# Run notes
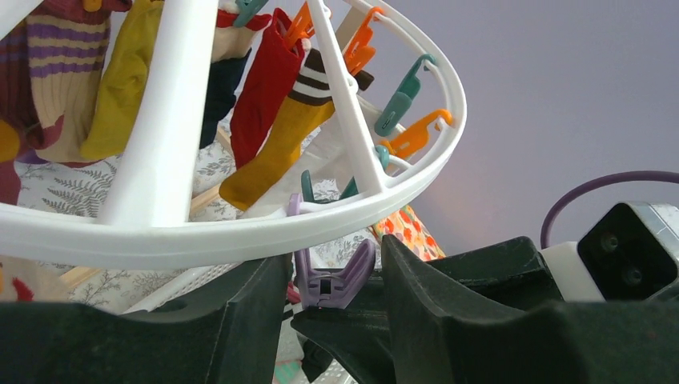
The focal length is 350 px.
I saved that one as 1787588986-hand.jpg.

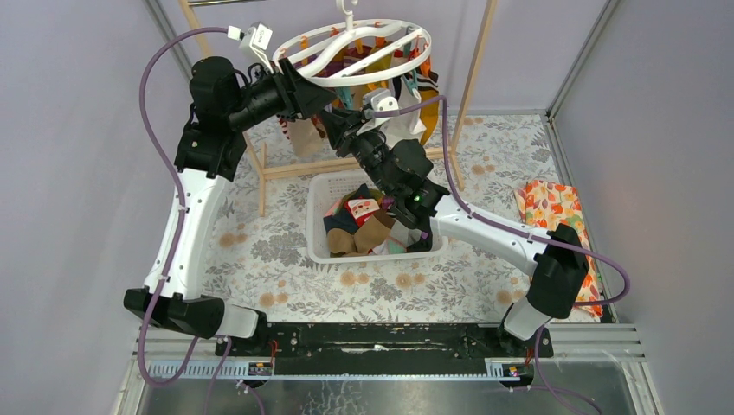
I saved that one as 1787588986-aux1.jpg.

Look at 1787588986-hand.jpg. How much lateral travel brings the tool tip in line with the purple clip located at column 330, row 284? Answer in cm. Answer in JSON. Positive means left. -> {"left_cm": 0.3}
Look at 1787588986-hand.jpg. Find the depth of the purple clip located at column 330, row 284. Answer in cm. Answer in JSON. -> {"answer_cm": 15.3}
